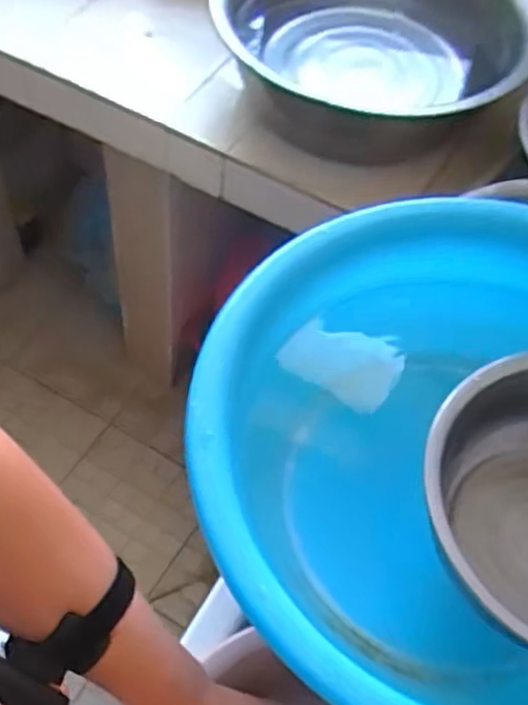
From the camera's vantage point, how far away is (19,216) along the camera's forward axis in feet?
5.063

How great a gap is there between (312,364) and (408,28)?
65.8 centimetres

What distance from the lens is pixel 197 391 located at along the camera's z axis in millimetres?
478

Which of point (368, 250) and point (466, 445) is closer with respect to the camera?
point (466, 445)

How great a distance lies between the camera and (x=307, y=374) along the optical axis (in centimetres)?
59.1

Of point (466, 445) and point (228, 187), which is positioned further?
point (228, 187)

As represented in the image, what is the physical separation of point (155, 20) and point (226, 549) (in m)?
0.931

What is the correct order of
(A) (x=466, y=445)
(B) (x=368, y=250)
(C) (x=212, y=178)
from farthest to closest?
(C) (x=212, y=178), (B) (x=368, y=250), (A) (x=466, y=445)

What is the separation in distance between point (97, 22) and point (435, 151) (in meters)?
0.582

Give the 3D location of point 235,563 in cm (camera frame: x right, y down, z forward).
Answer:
(-1.8, 13.1, 40.9)

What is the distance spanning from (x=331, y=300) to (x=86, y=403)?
1073 mm

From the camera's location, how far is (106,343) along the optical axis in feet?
5.180

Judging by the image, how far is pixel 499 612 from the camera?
0.407 metres

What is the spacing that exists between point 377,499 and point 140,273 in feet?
3.278

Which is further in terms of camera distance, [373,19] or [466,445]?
[373,19]

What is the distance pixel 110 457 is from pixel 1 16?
837mm

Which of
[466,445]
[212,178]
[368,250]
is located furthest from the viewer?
[212,178]

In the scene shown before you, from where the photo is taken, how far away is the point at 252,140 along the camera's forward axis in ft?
3.242

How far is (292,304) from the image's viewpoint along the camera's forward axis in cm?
57.5

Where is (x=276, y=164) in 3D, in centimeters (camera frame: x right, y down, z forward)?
(1.0, -23.5, 98.9)

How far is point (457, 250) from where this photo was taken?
1.993 ft

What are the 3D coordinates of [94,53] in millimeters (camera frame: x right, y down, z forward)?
(-289, -479, 1244)

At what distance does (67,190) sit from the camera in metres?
1.398
